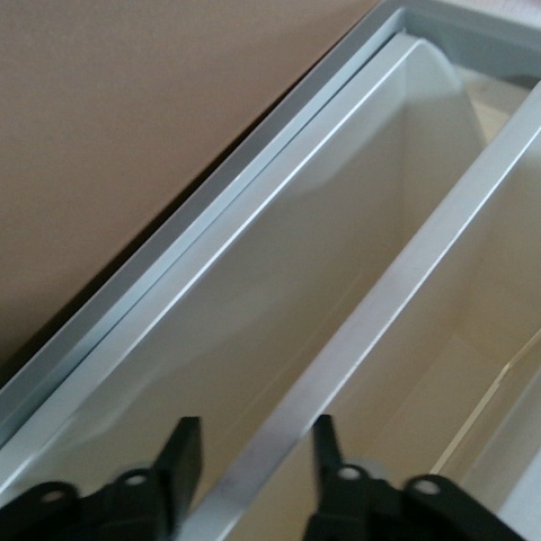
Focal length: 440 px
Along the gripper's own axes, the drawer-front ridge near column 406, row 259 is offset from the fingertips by 5.7 centimetres to the right, 6.8 centimetres up and 1.0 centimetres forward.
